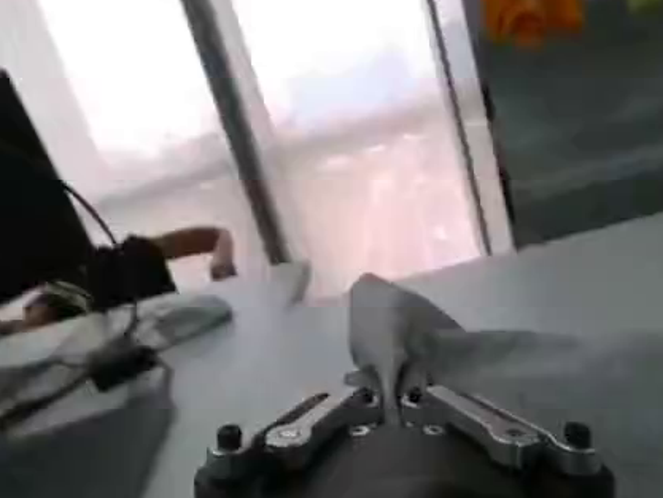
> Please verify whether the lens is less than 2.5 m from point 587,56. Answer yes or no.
Yes.
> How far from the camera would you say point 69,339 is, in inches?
32.1 in.
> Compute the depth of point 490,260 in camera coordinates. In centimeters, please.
60.5 cm.
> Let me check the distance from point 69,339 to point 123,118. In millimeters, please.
1221 mm.
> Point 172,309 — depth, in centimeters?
73.0 cm.
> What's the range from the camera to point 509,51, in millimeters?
1371 mm.
